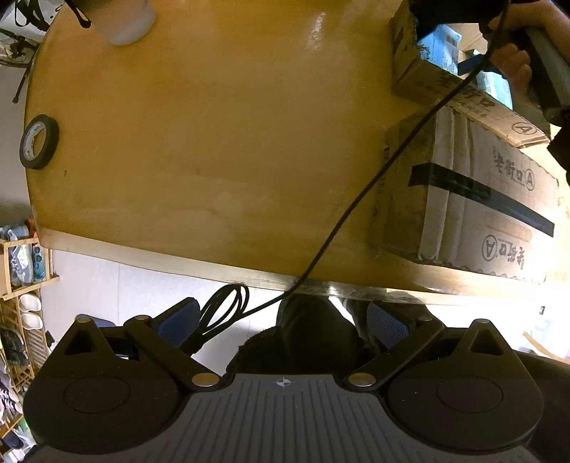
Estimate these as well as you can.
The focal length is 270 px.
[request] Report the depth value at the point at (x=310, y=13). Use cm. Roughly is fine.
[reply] 23 centimeters.
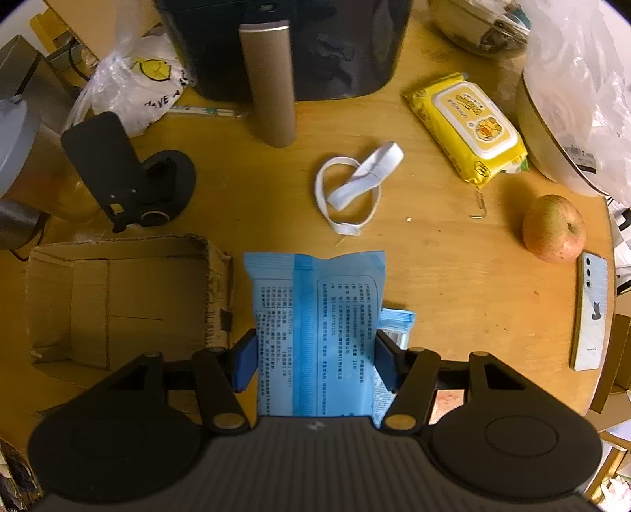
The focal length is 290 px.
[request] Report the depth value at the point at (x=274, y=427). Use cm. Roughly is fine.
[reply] 5 centimeters.
